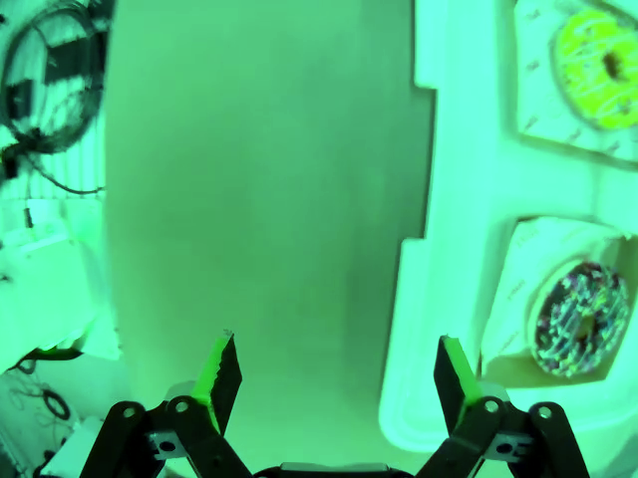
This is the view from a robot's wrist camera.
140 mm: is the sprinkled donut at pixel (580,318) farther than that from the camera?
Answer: Yep.
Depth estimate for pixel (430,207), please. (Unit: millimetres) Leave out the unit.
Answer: 225
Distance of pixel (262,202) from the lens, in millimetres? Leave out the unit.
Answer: 256
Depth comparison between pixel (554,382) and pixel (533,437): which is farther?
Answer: pixel (554,382)
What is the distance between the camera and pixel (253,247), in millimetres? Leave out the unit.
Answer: 265
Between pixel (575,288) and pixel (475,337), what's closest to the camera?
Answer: pixel (575,288)
